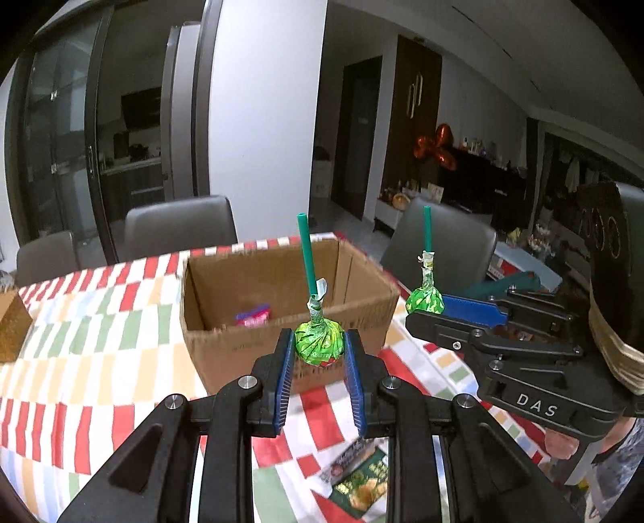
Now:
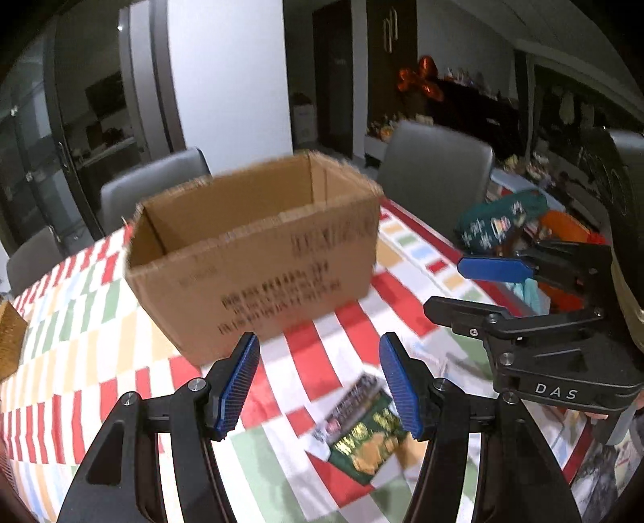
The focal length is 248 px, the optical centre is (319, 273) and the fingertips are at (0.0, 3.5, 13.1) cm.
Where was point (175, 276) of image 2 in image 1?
[230, 344]
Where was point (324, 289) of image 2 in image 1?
[340, 363]
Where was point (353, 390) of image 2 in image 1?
[354, 444]
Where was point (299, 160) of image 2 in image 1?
[329, 245]
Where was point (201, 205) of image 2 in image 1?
[240, 271]
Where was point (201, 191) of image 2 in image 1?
[242, 259]
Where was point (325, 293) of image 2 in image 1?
[339, 366]
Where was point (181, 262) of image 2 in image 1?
[238, 334]
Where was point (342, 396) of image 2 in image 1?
[345, 448]
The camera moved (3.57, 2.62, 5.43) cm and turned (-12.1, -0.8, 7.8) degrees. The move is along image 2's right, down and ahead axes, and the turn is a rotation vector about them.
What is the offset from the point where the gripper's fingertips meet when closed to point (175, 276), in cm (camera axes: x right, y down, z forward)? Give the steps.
Same point in image 1: (230, 344)
Lens distortion: too large to triangulate
Estimated depth ~ 16.0 cm
Right of the camera ~ -10.6 cm
Down from the camera ~ 0.2 cm
Offset = (right, down, depth) - fingertips = (-10.6, 0.2, 16.0) - (0.0, 3.5, 13.1) = (-10.6, -3.3, 2.9) cm
If I closed now, would that point be between the fingertips? no
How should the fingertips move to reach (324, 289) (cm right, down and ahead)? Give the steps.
Same point in image 1: (340, 363)
Lens distortion: too large to triangulate
Estimated depth ~ 25.5 cm
Right of the camera = (x - centre x) * depth / focal length = (324 - 319) * 25.5 / 248 = 0.5 cm
Down from the camera = (y - centre y) * depth / focal length = (289 - 273) * 25.5 / 248 = 1.6 cm
Offset = (right, down, depth) - fingertips = (0.5, 1.6, 25.5) - (0.0, 3.5, 13.1) = (0.5, -1.9, 12.4) cm
If I closed now, would that point be between the fingertips? no
